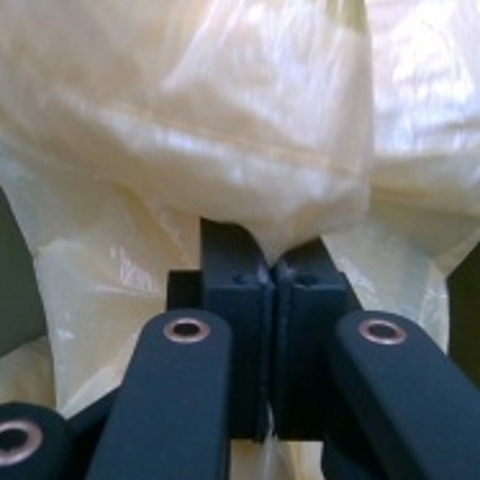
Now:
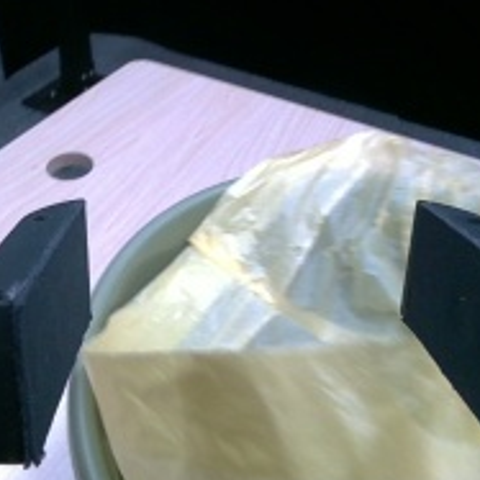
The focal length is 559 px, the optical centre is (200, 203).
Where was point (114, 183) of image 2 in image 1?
out of view
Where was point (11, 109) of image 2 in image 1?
out of view
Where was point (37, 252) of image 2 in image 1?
on the gripper
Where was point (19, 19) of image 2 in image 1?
out of view
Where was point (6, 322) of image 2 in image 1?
on the gripper
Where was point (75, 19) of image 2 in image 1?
out of view
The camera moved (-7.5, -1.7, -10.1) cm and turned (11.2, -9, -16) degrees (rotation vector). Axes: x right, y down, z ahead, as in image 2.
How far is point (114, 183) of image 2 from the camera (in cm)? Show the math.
Match in image 1: out of view, so can't triangulate
Depth: about 58.0 cm
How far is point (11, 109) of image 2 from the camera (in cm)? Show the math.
Match in image 1: out of view, so can't triangulate
Depth: about 195.8 cm
